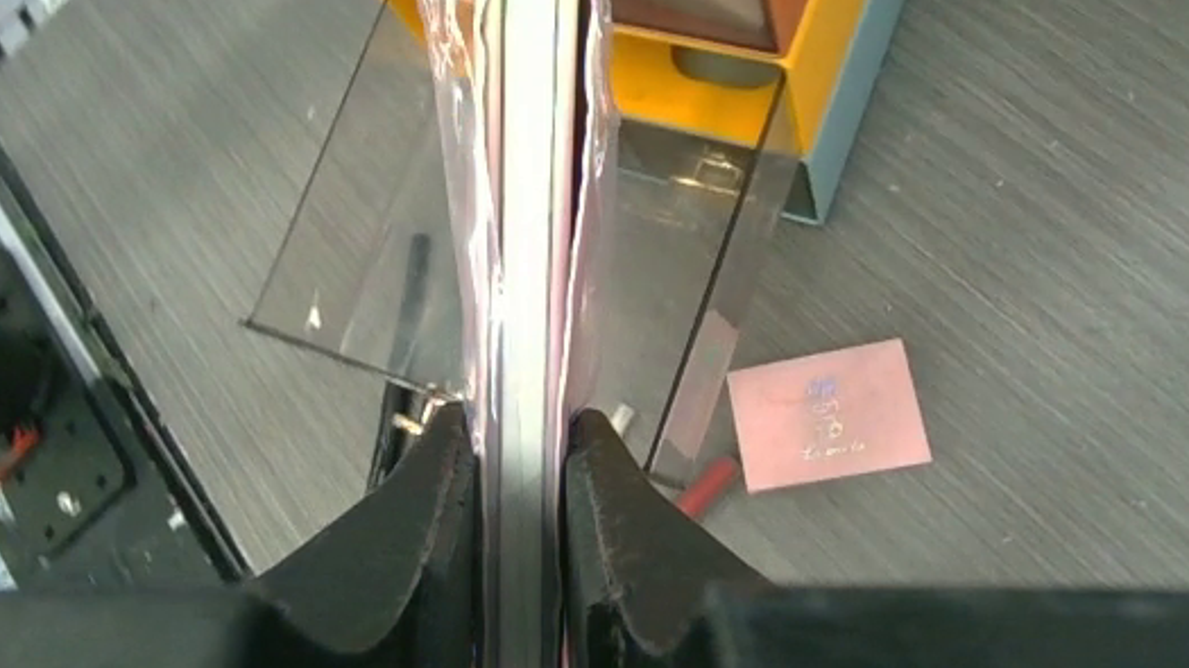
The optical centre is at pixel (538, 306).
[request] Along the camera axes (x right, y down, z forward), how far is the small pink card from the camera in each direction? Give signed values in cm.
[reply] (11.8, 4.2, 40.0)
